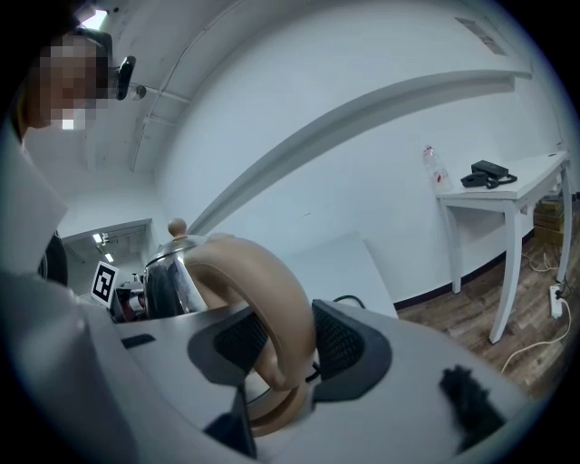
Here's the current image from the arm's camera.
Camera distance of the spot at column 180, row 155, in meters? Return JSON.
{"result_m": 1.282}
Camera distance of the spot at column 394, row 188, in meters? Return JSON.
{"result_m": 0.704}
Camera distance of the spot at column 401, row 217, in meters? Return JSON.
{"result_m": 0.720}
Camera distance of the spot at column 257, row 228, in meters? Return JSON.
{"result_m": 1.177}
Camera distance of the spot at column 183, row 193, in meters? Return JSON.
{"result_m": 1.368}
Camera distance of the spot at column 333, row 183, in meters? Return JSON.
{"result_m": 0.855}
